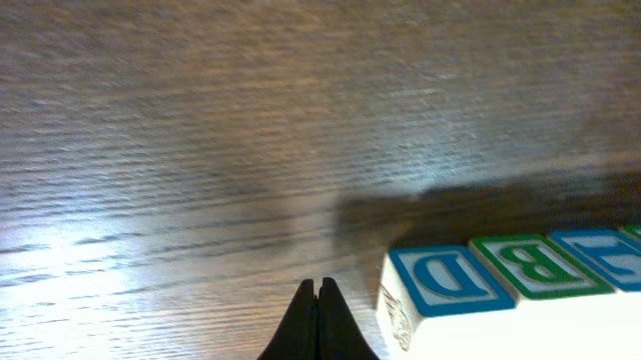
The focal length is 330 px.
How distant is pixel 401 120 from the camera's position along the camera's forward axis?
9.2cm

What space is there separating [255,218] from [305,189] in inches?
0.70

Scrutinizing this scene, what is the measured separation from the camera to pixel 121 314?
10.7 cm

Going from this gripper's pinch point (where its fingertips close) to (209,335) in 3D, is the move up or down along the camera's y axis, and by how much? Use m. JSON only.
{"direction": "down", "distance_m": 0.022}

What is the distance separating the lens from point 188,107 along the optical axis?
0.272ft

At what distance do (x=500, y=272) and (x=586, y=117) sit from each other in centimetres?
5.6

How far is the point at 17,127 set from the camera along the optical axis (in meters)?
0.079

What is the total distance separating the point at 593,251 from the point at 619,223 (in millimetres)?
29

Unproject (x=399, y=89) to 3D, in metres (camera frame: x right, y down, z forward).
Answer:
(0.021, -0.025, 0.089)

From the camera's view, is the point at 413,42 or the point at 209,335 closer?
the point at 413,42

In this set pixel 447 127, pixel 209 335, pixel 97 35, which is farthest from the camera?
pixel 209 335

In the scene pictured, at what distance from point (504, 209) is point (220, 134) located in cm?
9.6

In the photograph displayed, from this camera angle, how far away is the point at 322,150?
0.305ft

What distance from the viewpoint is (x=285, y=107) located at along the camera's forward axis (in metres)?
0.086

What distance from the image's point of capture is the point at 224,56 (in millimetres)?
79

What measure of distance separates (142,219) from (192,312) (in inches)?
1.53

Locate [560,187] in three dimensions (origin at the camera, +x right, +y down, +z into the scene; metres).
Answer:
(0.082, 0.002, 0.111)

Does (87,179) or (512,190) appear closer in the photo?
(87,179)

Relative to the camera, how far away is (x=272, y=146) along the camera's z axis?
9.1cm

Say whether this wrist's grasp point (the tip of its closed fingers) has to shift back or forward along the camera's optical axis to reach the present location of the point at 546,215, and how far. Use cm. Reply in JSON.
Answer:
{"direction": "forward", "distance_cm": 2.0}

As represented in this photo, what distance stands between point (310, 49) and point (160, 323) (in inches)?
4.02

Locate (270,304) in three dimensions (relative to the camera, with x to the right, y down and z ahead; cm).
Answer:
(-1.8, 4.4, 11.5)

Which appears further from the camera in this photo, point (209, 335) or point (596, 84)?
point (209, 335)

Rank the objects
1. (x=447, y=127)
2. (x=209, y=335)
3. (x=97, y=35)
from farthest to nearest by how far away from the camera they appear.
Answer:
(x=209, y=335), (x=447, y=127), (x=97, y=35)

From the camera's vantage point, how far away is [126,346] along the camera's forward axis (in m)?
0.113

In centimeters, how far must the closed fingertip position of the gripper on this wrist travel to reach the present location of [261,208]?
3.1

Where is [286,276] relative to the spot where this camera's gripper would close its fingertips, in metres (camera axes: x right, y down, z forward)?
(-0.011, -0.001, 0.015)
